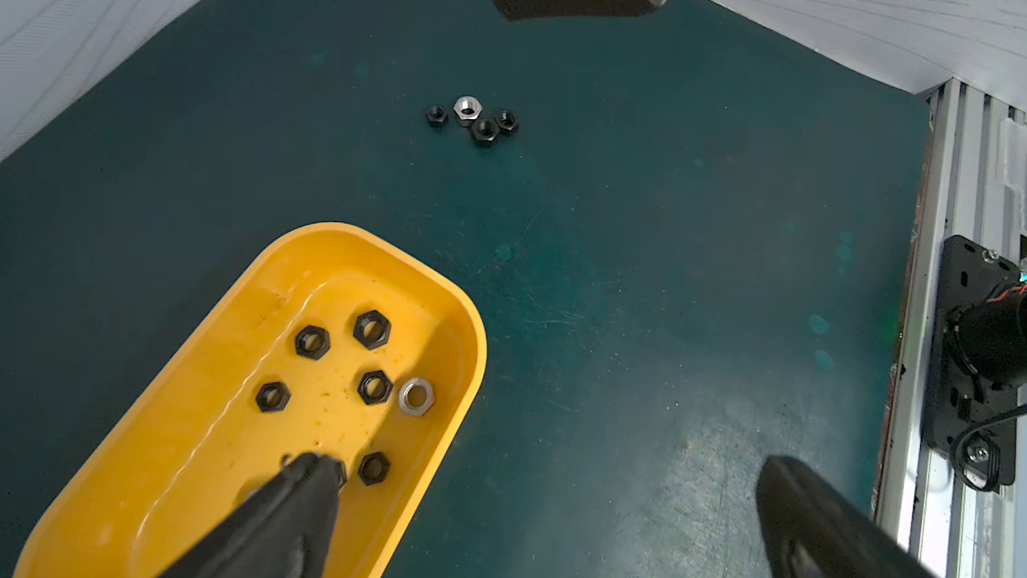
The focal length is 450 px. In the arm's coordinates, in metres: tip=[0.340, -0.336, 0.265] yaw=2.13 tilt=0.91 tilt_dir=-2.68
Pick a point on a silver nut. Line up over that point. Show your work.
Silver nut: pixel (467, 105)
Going straight down, the gripper lands at: (502, 459)
Offset right in the picture ~ -0.044 m
Offset up in the picture ~ 0.277 m
Picture right, in the arm's axes = (cos(yaw), sin(yaw)) = (cos(2.13), sin(2.13)) = (-0.531, 0.848)
Picture up, in the arm's axes = (-sin(yaw), cos(yaw)) = (-0.848, -0.531)
Move = offset right * picture right + offset up * picture up = -0.044 * (-0.531, 0.848) + 0.277 * (-0.848, -0.531) = (-0.212, -0.184) m
Goal = tip + move = (0.340, -0.336) + (-0.212, -0.184) = (0.128, -0.520) m
Distance to move = sqrt((-0.212)**2 + (-0.184)**2) = 0.281 m
Lined up before the move (within 0.02 m)? 0.281 >= 0.02, so no
